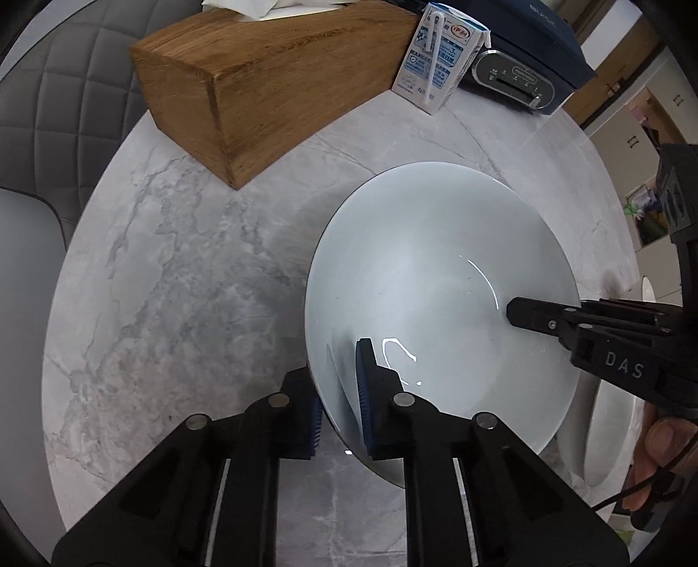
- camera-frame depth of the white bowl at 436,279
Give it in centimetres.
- That's 15.8 centimetres.
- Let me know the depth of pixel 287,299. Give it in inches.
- Roughly 5.9 inches from the viewpoint.
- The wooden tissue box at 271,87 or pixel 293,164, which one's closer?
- I'd say the wooden tissue box at 271,87.
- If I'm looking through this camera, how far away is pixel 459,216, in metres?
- The camera is 0.147 metres from pixel 459,216.
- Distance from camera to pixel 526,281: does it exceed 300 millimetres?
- No
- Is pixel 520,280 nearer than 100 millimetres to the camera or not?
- No
